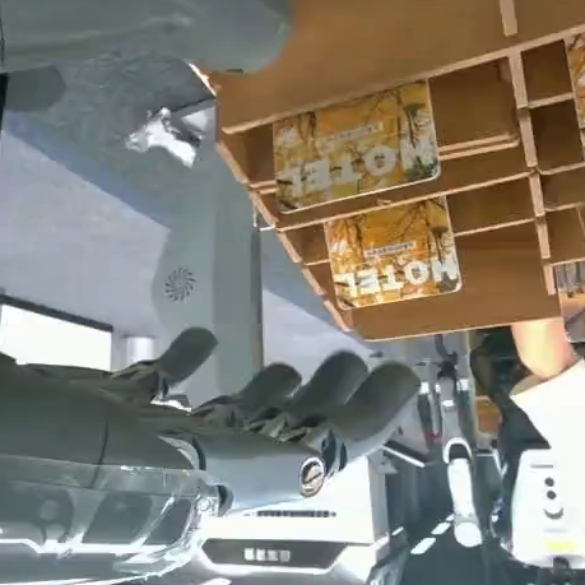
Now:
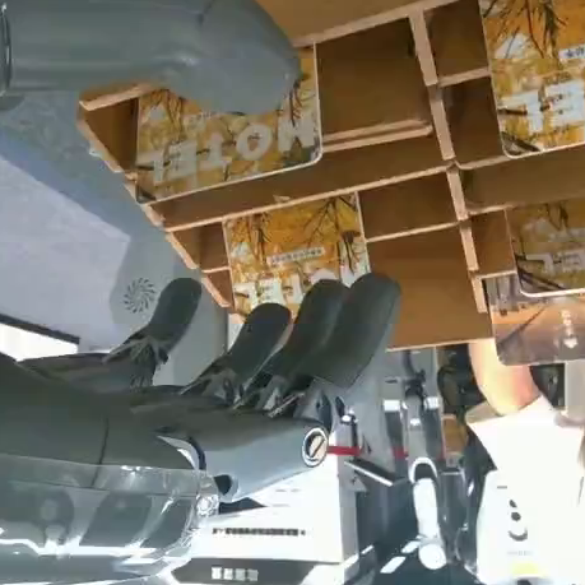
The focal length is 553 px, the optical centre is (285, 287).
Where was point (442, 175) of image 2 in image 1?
[525, 179]
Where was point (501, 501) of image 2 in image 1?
[536, 480]
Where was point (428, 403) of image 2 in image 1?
[461, 384]
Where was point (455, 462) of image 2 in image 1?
[487, 443]
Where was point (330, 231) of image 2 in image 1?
[421, 227]
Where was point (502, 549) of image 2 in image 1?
[538, 528]
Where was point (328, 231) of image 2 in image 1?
[419, 228]
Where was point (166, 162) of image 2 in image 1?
[303, 178]
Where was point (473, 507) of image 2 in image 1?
[507, 487]
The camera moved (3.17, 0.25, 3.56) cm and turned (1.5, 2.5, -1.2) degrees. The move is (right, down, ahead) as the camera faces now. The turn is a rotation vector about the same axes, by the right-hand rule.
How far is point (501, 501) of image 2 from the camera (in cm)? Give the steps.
Match in image 1: (536, 480)
Lens distortion: small
Without the rotation = (536, 480) rotated by (-1.5, -2.5, 1.2) degrees = (506, 498)
Parallax in x = 506 - 501 = 5 px, too small to triangulate
Estimated depth: about 187.2 cm
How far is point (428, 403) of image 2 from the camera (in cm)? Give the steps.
Match in image 1: (461, 384)
Lens distortion: small
Without the rotation = (461, 384) rotated by (-1.5, -2.5, 1.2) degrees = (433, 401)
Parallax in x = 433 - 428 = 5 px, too small to triangulate
Estimated depth: about 222.5 cm
